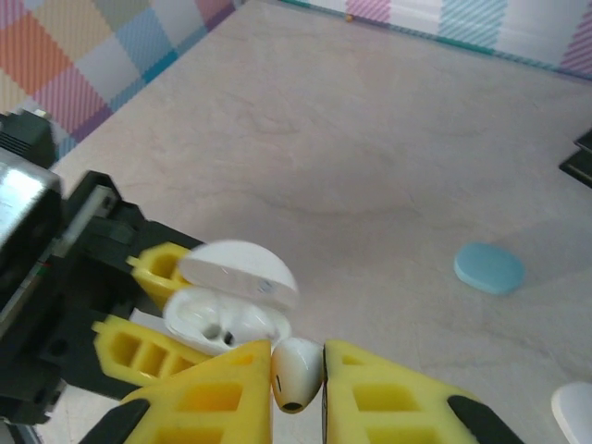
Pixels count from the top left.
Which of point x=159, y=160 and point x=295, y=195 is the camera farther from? point x=159, y=160
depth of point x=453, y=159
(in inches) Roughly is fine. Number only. 17
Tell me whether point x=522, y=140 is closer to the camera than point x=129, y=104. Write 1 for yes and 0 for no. 1
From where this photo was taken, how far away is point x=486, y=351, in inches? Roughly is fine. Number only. 13
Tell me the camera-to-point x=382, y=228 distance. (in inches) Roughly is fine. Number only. 16
